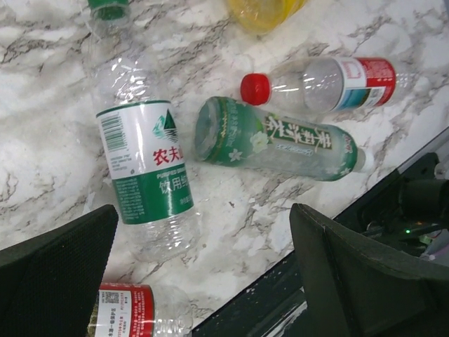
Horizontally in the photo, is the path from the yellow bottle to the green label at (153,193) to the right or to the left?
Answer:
left
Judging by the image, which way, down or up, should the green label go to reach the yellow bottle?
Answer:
up
